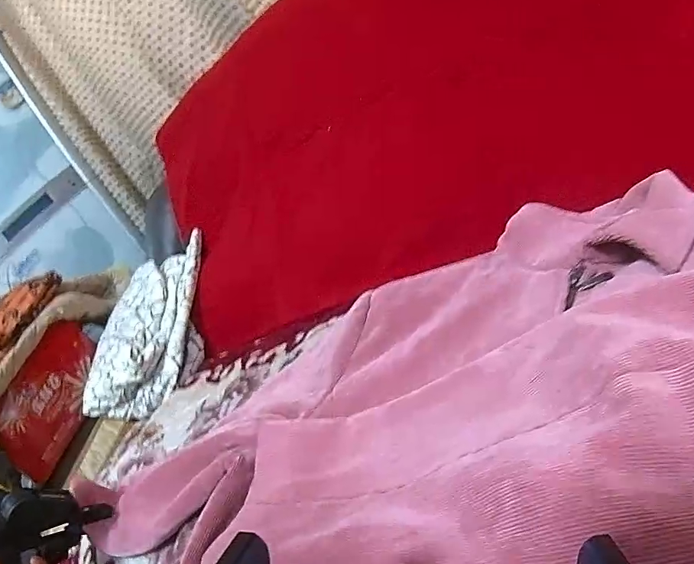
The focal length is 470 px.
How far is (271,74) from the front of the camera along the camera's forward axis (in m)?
0.702

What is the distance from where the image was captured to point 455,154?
1.607 ft

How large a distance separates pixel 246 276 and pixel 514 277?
1.632 ft

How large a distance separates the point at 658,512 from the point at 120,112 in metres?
1.423

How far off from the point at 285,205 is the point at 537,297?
46.1cm

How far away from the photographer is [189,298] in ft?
2.678

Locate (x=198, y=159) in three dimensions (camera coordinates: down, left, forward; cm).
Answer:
(-24.7, 28.7, 85.9)

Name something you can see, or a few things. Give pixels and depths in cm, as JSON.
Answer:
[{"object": "red quilt", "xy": [565, 61], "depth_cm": 40.2}]

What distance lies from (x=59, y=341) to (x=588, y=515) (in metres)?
0.954

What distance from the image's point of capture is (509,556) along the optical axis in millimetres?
122

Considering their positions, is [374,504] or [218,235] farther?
[218,235]

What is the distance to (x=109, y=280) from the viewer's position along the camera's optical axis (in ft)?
3.441

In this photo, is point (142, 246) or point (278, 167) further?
point (142, 246)

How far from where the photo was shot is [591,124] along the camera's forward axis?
0.386m

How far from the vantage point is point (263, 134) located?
2.347 feet

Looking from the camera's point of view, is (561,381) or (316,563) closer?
(561,381)

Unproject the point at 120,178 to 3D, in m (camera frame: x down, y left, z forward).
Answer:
(-0.357, 0.699, 1.319)

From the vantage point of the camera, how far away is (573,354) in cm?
17.5
